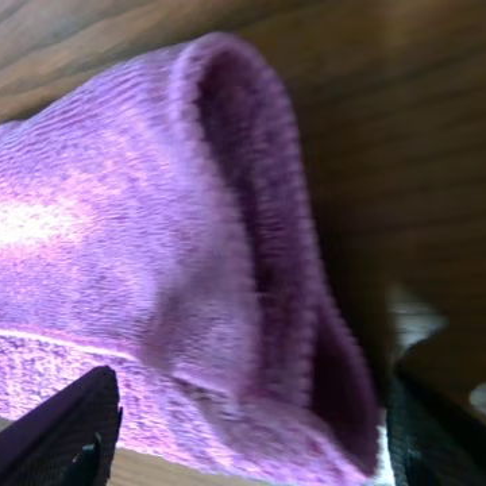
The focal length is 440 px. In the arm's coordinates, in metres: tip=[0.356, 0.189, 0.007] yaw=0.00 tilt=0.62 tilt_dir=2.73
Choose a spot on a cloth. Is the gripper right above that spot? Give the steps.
Cloth: at (97, 235)
Spot straight below the gripper: (250, 401)
Offset right in the picture ≈ -0.055 m
Offset up in the picture ≈ 0.030 m
Picture right, in the arm's axes = (cos(yaw), sin(yaw)) = (cos(0.00), sin(0.00)) = (1.000, 0.000)
Picture up, in the arm's axes = (-sin(yaw), cos(yaw)) = (0.000, 1.000)
Move = offset right · picture right + offset up · picture up = -0.055 · (1.000, 0.000) + 0.030 · (0.000, 1.000) = (-0.055, 0.030) m
New position = tip + move = (0.356, 0.189) + (-0.055, 0.030) = (0.301, 0.219) m
Length of the move = √((-0.055)² + 0.030²) = 0.063 m
Lined up (within 0.02 m)? 0.063 ≥ 0.02, so no
